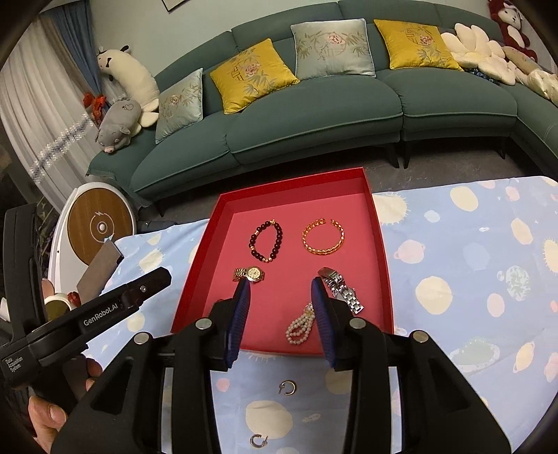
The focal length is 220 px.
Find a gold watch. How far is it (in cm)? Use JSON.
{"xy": [254, 275], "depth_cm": 27.8}
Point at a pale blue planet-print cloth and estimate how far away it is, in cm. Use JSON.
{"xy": [452, 251], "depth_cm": 20.3}
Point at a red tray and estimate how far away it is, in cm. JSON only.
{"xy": [340, 196], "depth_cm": 32.9}
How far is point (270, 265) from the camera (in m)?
0.292
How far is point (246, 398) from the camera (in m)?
0.180
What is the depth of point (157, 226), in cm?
118.3
